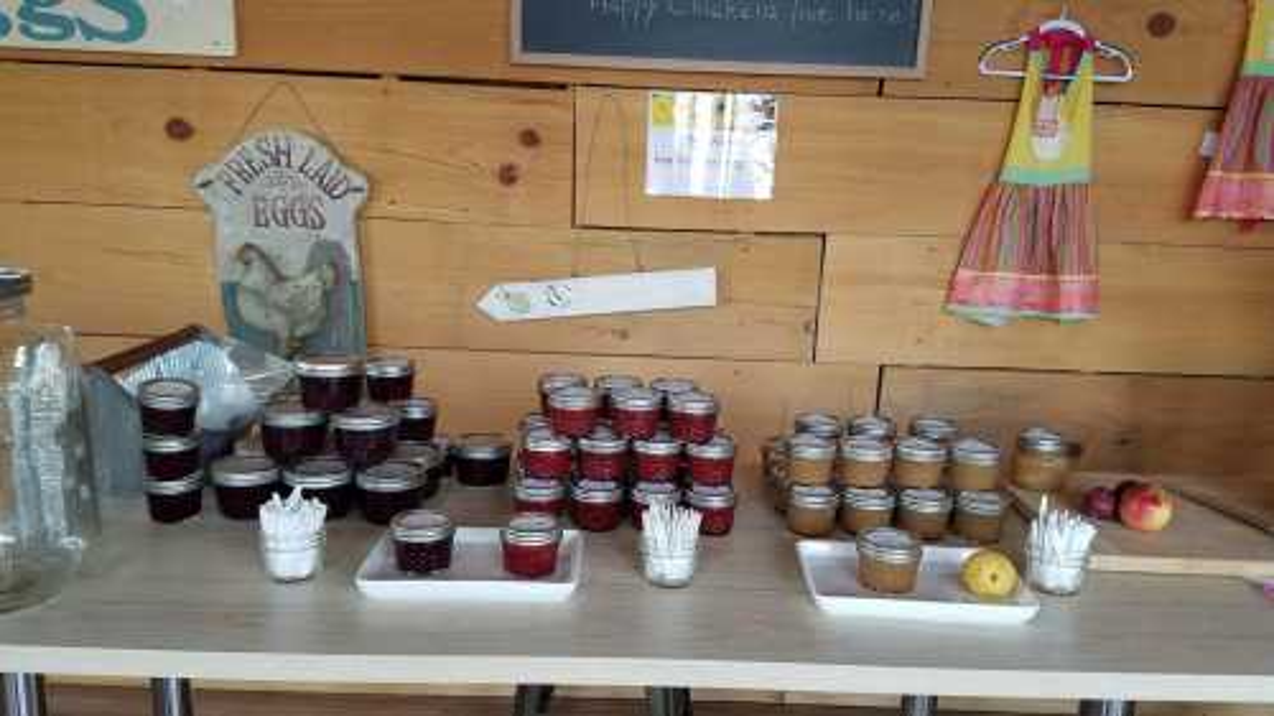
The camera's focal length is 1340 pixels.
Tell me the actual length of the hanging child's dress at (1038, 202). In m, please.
0.47

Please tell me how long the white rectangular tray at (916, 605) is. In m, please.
0.30

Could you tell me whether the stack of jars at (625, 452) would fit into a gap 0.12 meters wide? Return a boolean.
false

